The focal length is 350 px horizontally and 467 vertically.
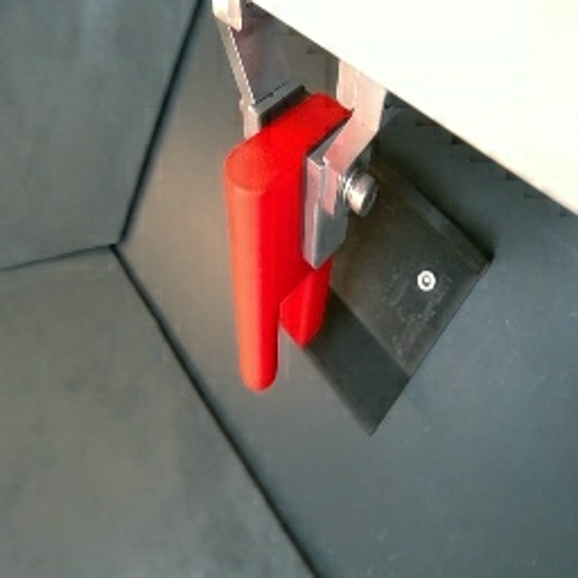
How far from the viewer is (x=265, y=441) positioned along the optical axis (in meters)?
0.309

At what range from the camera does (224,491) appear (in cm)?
30.5

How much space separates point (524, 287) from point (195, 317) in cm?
26.7

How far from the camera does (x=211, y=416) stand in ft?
1.080

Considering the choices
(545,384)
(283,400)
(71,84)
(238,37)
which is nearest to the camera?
(238,37)

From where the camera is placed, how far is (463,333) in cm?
22.0

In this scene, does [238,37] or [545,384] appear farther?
[545,384]

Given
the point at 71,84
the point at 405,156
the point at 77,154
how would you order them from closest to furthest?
1. the point at 405,156
2. the point at 71,84
3. the point at 77,154

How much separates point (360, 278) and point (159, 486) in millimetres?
220

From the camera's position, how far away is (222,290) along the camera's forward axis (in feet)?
1.056

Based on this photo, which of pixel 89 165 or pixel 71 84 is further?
pixel 89 165

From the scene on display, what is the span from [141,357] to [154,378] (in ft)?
0.076

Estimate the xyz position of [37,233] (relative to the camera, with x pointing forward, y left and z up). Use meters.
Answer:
(0.379, 0.267, 0.045)

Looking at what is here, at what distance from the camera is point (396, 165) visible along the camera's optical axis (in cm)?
23.4

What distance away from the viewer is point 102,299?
0.376 metres

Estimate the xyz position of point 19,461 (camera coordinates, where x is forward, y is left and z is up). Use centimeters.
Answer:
(31.7, 23.9, -11.8)

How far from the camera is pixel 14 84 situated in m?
0.319

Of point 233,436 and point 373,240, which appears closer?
point 373,240

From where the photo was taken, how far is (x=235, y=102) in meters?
0.298

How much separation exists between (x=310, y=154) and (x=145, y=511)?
0.920 feet

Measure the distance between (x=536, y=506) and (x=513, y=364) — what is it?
6.4 cm

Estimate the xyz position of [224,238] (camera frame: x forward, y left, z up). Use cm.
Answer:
(31.6, 5.2, 3.4)

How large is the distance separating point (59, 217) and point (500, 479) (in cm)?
43.0
